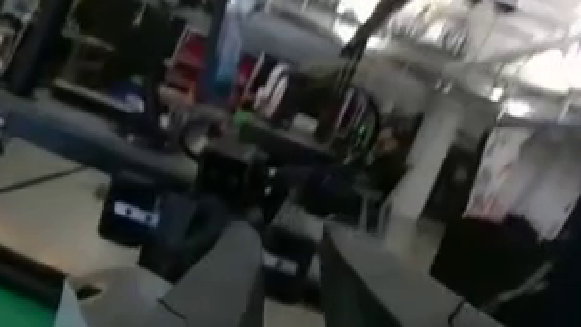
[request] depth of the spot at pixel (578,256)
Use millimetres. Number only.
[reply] 677
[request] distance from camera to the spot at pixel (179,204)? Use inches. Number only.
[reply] 20.1
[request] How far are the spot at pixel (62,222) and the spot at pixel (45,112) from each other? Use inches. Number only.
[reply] 94.2
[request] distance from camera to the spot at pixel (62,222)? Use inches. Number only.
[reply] 128.8
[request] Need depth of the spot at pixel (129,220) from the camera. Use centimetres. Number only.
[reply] 54.5
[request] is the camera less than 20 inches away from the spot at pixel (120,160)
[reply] No.
